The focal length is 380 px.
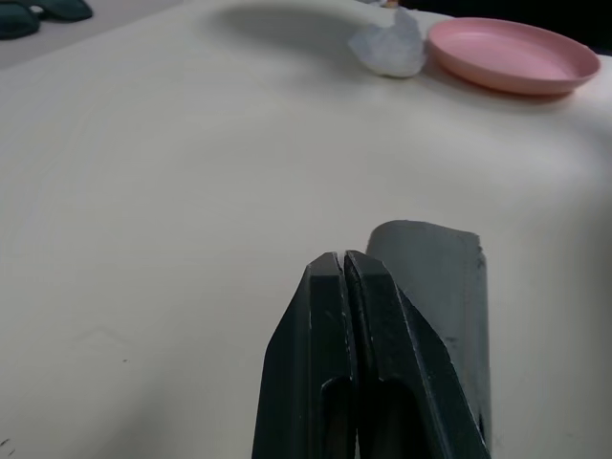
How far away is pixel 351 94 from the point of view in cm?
35.4

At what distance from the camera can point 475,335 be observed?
0.120m

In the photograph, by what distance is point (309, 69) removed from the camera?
1.272 feet

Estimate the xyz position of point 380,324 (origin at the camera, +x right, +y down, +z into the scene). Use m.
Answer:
(0.013, 0.016, 0.065)

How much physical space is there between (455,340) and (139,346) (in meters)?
0.131

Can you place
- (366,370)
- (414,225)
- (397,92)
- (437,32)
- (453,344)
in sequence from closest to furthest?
(366,370) → (453,344) → (414,225) → (397,92) → (437,32)

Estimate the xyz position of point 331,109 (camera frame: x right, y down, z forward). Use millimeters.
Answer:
(22, -107, 332)

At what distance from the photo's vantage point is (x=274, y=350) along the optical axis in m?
0.066

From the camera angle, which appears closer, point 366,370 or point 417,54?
point 366,370

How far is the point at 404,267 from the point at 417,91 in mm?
281

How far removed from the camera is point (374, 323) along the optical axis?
65 mm

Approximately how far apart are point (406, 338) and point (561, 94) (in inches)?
17.09

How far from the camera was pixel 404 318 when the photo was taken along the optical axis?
67 mm

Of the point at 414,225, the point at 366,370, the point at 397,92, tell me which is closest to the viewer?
the point at 366,370

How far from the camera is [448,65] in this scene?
1.269 feet

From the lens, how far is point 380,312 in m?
0.067

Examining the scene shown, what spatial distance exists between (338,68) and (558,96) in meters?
0.227

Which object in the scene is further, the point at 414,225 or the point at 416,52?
the point at 416,52

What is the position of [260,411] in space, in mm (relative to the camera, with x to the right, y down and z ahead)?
(-7, 28, 58)

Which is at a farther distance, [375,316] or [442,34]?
[442,34]

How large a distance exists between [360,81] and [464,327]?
30.9 centimetres

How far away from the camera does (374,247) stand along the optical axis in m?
0.148
